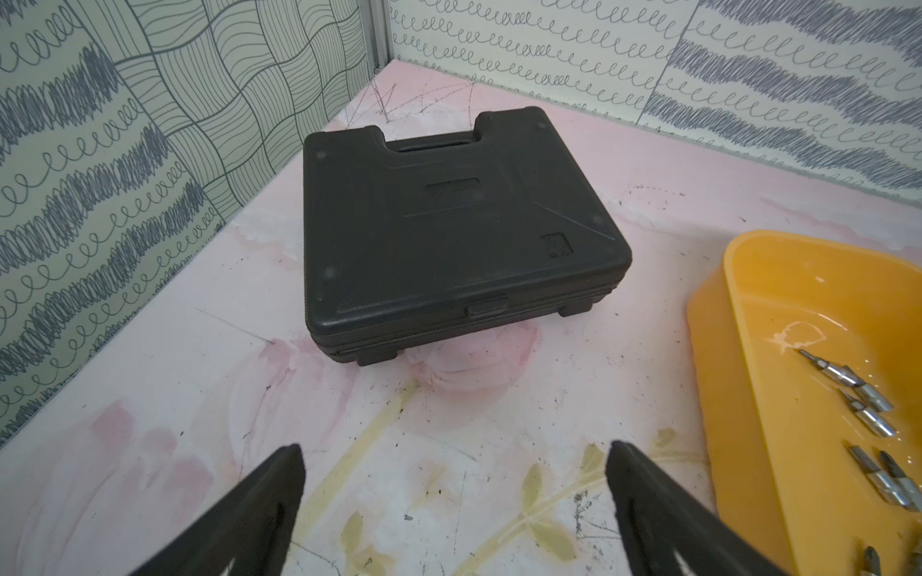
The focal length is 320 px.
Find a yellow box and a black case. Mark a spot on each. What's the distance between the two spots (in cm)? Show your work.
Yellow box: pixel (824, 296), depth: about 26.4 cm
Black case: pixel (462, 234), depth: about 22.9 cm
Difference across the image: about 30.0 cm
Depth difference = 26.4 - 22.9 = 3.5 cm
Straight-line distance = sqrt(difference across the image^2 + depth difference^2) = sqrt(30.0^2 + 3.5^2) = 30.2 cm
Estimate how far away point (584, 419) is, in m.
0.231
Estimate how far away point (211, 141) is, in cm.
32.0
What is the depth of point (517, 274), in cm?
21.5
